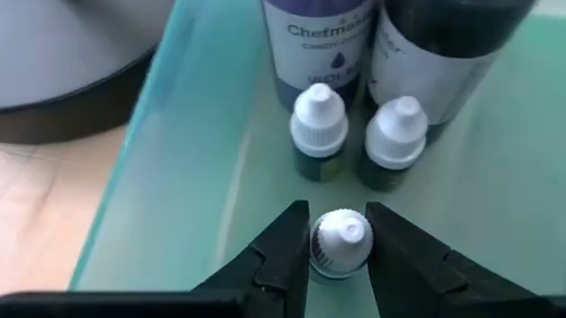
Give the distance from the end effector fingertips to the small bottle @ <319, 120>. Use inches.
~1.3 in
